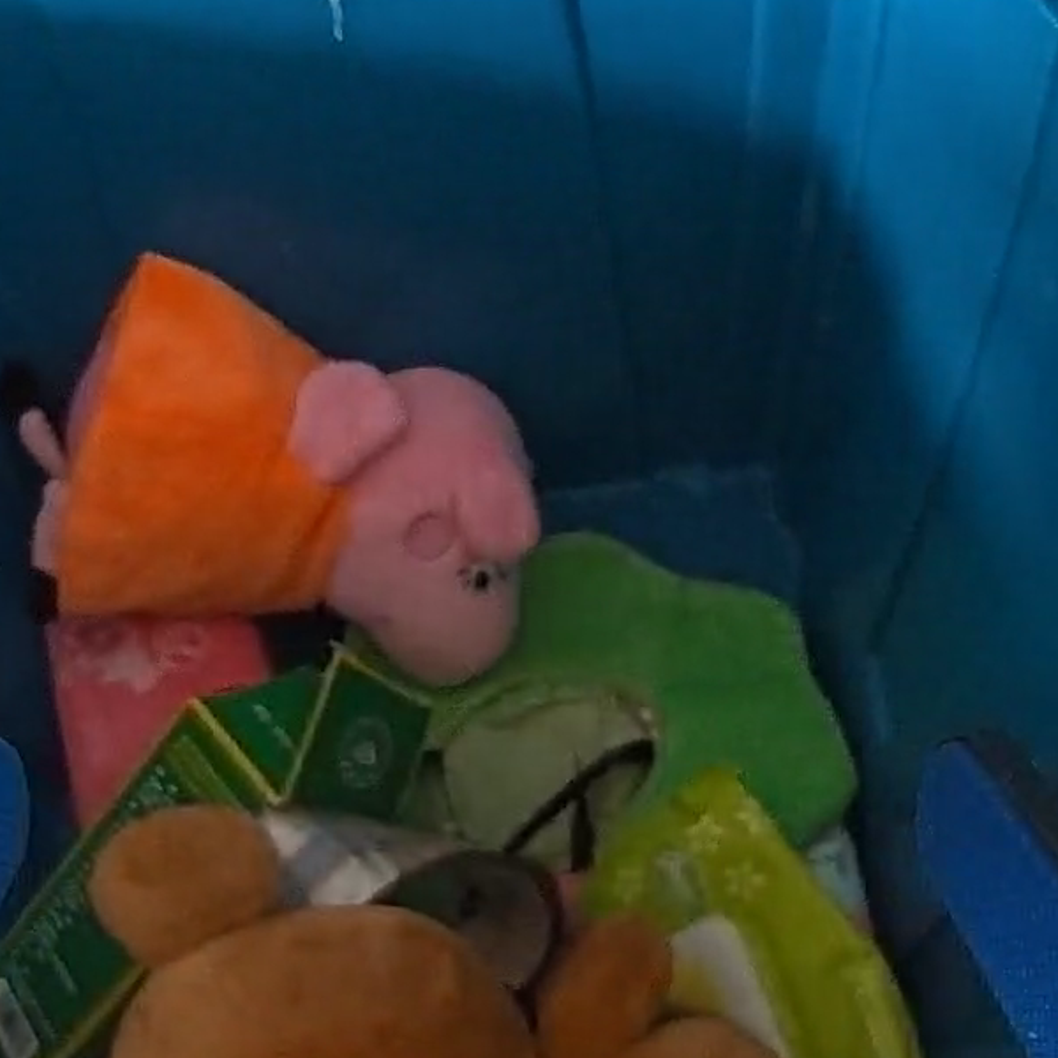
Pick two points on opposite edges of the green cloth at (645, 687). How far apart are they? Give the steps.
Actual span: about 14.1 cm
Edge pixels: (446, 689), (818, 687)
Apparent span = sqrt((818 - 446)^2 + (689 - 687)^2) = 372 px
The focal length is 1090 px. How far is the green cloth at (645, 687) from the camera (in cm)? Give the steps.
Depth = focal length * actual span / apparent span = 1090 * 14.1 / 372 = 41.3 cm
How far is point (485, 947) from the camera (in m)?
0.293
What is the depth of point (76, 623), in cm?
41.6
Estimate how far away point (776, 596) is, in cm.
43.3
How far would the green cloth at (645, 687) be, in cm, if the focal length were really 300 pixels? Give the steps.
Depth = focal length * actual span / apparent span = 300 * 14.1 / 372 = 11.4 cm
